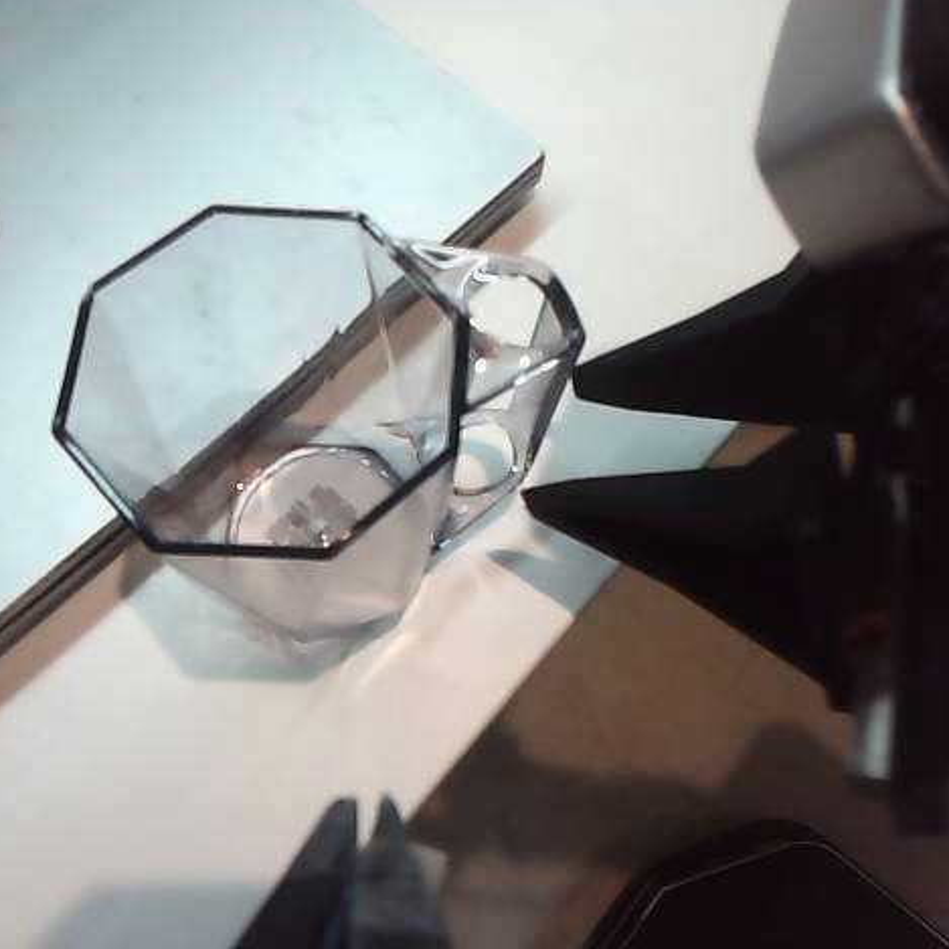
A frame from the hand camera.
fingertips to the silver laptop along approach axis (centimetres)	24.9
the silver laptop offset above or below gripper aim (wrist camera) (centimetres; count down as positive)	-2.8
